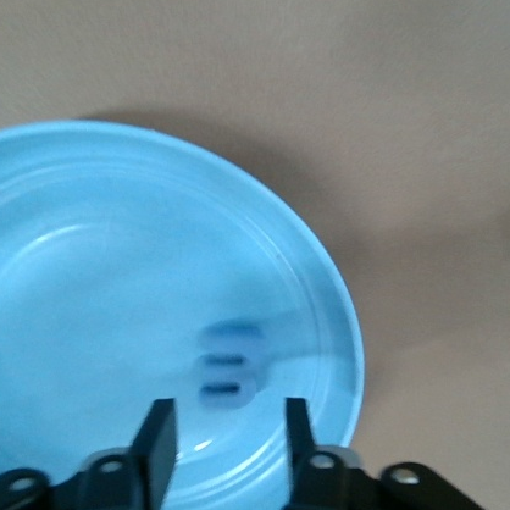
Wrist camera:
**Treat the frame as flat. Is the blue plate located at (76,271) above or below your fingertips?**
above

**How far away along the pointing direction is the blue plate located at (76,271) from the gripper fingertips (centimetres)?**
2.5

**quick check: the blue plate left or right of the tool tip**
left

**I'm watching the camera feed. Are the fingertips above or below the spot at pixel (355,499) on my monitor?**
above

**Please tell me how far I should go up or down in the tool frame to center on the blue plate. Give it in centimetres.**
5.0 up

